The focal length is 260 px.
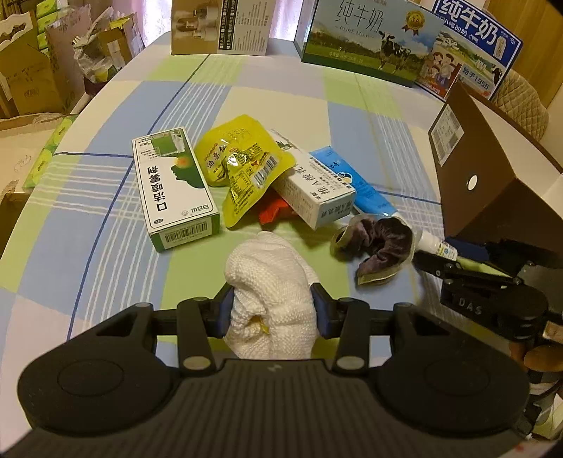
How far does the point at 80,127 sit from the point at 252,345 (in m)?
0.343

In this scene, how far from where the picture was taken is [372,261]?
19.4 cm

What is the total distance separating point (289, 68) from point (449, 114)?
288 millimetres

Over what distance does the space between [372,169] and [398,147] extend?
86 millimetres

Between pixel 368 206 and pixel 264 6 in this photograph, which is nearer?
pixel 368 206

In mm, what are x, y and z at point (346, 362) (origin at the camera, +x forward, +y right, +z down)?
(61, 19, 36)

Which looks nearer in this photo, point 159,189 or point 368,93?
point 159,189

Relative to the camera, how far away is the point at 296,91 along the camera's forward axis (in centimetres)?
37.1

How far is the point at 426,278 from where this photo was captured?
229mm

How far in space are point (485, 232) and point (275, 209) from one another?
22.9cm

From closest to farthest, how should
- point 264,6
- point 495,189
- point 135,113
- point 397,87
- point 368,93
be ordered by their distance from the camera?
point 495,189 → point 135,113 → point 264,6 → point 368,93 → point 397,87

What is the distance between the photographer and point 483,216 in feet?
0.672

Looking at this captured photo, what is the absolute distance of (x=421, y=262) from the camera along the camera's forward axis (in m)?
0.216

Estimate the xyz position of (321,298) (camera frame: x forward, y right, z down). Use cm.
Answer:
(11.8, 2.2, 3.4)

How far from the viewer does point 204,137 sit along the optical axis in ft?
0.825

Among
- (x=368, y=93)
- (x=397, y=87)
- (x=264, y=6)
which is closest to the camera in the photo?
(x=264, y=6)

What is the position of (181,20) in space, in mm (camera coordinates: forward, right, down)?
(336, -163, -358)

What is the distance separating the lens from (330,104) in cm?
36.8

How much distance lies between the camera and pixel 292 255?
15.0cm

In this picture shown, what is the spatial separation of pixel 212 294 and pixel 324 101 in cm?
32.6

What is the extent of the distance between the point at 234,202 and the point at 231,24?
368 mm

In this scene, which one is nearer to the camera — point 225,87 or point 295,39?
point 225,87

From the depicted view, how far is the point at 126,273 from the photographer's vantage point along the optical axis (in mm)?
183
